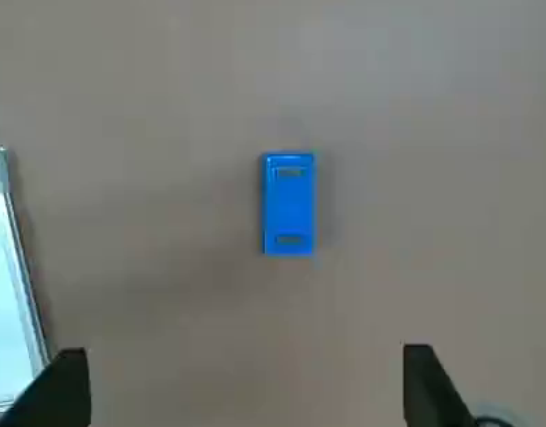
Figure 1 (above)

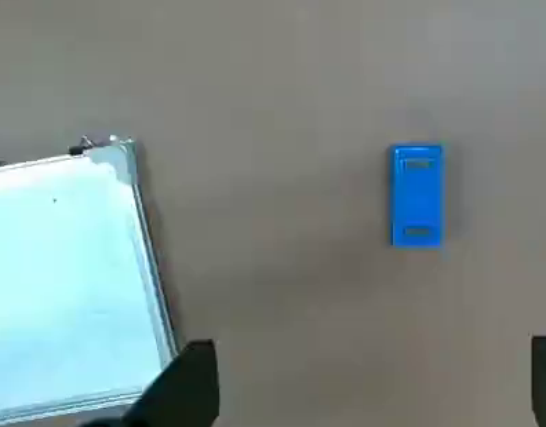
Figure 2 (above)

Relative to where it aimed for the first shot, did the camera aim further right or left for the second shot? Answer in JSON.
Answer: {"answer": "left"}
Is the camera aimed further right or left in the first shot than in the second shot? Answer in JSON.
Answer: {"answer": "right"}
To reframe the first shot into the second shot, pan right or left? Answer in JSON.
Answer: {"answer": "left"}
